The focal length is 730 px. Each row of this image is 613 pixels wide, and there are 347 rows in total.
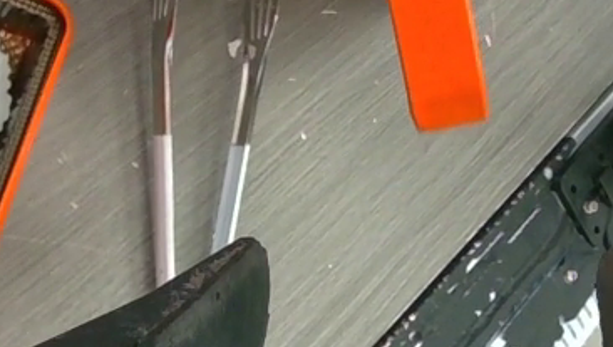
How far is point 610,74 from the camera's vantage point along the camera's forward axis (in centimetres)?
55.3

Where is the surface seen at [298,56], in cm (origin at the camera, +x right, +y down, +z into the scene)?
(-0.3, -6.8, 43.1)

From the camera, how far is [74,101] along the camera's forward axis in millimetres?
377

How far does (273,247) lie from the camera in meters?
0.421

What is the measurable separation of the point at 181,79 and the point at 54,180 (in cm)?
8.0

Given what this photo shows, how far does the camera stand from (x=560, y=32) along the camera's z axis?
52.9cm

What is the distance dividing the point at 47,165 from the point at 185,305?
28.4 cm

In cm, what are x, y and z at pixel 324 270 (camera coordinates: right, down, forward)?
(1.2, 5.7, 43.4)

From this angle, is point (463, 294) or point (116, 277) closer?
point (116, 277)

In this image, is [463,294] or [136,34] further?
[463,294]

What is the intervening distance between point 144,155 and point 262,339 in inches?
10.20

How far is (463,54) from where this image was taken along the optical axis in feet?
0.490

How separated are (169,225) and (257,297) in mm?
237

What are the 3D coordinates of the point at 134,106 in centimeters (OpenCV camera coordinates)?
(-8.5, -3.4, 38.9)

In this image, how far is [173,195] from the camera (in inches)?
15.65

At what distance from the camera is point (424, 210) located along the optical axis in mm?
467

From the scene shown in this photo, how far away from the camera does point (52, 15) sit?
328 millimetres

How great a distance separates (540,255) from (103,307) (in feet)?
0.980

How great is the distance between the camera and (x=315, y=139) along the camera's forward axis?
43.4cm

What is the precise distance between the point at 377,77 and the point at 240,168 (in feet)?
0.367
